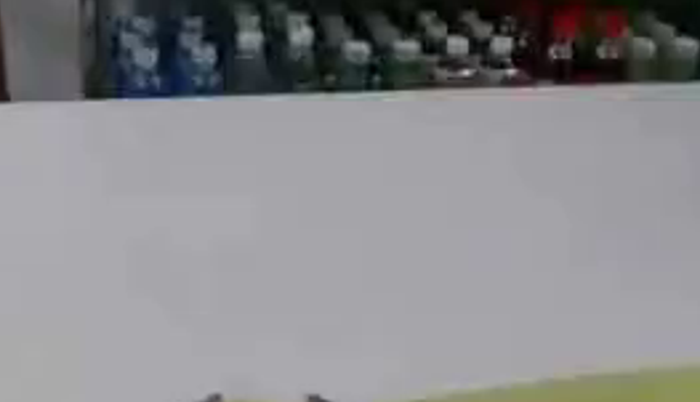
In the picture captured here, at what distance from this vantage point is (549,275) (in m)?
0.312

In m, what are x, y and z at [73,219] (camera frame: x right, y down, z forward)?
(-0.102, 0.007, 0.313)

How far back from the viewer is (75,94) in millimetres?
1677

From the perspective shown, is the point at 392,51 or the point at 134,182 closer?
the point at 134,182

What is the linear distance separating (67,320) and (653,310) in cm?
18.6

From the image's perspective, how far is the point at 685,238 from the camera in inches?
13.63

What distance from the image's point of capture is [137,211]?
0.324 meters

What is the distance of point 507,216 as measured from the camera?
348 millimetres

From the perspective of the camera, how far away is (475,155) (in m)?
0.397

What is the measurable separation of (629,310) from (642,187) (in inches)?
3.98

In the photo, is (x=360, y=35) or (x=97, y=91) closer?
(x=97, y=91)

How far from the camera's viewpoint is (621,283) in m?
0.312

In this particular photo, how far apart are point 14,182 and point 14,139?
0.043 meters

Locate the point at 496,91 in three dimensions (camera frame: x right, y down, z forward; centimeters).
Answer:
(7.3, -5.6, 47.4)

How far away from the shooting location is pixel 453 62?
4.130 feet

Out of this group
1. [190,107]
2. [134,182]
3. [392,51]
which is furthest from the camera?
[392,51]

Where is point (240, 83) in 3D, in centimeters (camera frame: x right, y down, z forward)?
(-15.1, -15.8, 118.2)

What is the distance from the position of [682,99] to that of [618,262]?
0.635 ft

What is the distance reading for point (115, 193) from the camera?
1.099 feet

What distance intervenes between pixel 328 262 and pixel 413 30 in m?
1.085

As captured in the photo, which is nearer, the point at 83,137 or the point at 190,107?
the point at 83,137

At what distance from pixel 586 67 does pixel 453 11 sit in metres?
0.219

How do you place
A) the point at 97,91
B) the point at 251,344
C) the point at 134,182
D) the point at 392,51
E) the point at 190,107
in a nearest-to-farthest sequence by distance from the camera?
the point at 251,344 → the point at 134,182 → the point at 190,107 → the point at 97,91 → the point at 392,51
